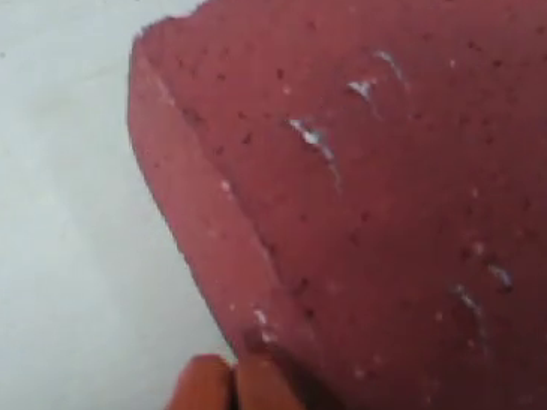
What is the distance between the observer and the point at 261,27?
0.12 meters

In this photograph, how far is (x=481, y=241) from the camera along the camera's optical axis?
0.368 ft

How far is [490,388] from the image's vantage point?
10.5 cm

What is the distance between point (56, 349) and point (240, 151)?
61 mm

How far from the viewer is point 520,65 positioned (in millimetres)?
124

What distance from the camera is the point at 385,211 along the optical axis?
112mm

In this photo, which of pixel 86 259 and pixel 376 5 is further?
pixel 86 259

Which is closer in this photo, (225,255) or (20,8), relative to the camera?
(225,255)

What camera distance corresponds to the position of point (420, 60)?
12.2cm

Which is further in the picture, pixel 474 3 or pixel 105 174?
pixel 105 174

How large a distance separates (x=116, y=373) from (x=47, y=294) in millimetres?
21

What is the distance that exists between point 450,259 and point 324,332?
0.072ft

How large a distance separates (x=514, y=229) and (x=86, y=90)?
0.10 m

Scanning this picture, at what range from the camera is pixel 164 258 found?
15.4 cm

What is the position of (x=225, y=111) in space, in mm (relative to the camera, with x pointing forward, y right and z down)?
(115, -8, -15)

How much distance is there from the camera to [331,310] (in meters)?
0.11

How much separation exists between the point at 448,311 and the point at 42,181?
0.290ft

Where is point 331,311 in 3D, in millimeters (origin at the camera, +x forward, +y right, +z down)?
(105, 8, 15)

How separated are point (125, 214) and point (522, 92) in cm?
8.0

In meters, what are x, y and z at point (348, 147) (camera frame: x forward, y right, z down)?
(0.115, 0.011, -0.009)

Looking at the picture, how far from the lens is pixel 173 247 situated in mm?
155
